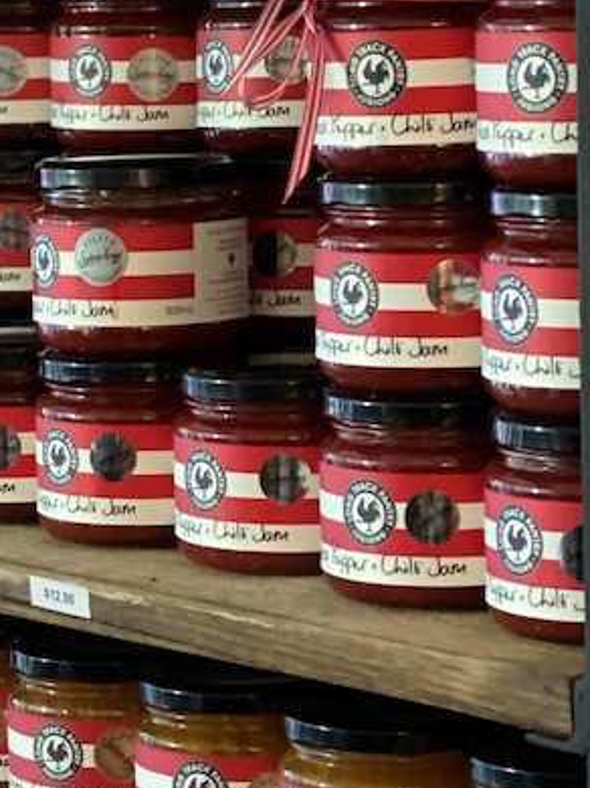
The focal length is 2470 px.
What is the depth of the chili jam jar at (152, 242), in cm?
162.9
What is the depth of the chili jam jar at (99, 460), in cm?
164.1
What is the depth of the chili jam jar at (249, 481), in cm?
154.6
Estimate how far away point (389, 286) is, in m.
1.443
